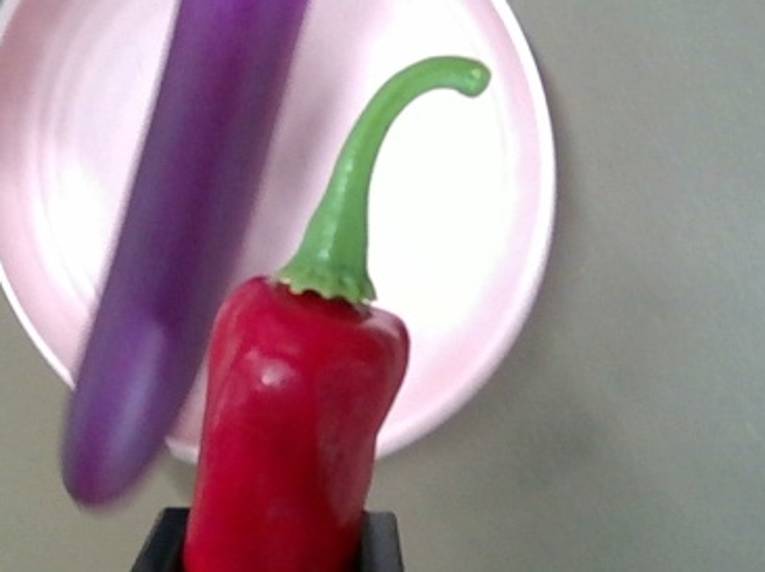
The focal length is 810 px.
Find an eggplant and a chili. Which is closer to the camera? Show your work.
Eggplant: pixel (184, 172), depth ~ 23.8 cm
Chili: pixel (281, 504), depth ~ 12.8 cm
Compare the depths: 12.8 < 23.8
Answer: chili
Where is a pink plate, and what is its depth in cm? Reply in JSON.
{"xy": [477, 220], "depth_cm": 26.3}
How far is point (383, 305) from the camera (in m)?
0.28
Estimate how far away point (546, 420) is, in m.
0.28
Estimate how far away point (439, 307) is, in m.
0.27
